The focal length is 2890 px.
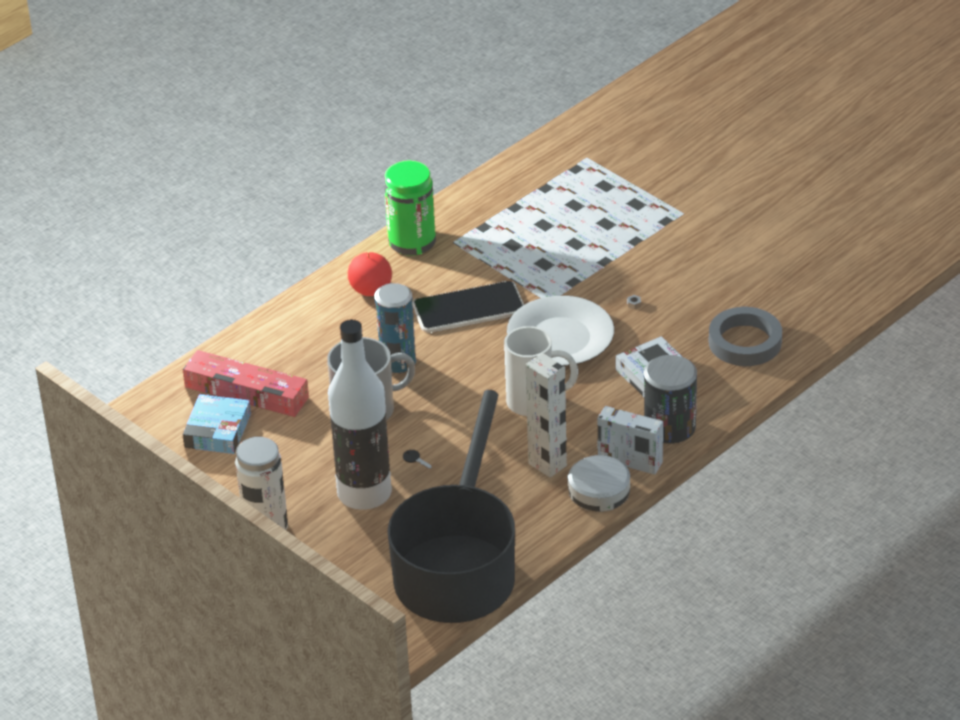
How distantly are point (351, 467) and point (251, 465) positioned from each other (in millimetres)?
156

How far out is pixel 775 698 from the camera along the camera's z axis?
4562mm

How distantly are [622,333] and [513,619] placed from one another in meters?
0.652

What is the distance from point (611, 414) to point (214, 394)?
59.5cm

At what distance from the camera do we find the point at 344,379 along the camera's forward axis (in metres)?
3.882

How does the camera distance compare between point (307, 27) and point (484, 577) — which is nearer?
point (484, 577)

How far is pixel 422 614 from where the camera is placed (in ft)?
12.624

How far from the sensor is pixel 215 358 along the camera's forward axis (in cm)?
421.1

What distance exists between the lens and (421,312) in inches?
169.97

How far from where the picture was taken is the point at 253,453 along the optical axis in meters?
3.891

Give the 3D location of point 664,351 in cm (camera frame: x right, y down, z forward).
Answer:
(26.8, -1.2, 420.0)

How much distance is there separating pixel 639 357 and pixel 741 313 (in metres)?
0.183

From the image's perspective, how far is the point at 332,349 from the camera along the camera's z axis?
4.124 metres

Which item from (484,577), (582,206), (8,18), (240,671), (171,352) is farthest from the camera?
(8,18)

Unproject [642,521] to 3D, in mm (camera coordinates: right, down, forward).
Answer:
(274, 272, 4874)

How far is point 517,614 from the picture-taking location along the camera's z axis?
185.82 inches

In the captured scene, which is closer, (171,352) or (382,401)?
(382,401)

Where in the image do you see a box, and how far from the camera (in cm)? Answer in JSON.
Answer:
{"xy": [246, 383], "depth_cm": 416.7}
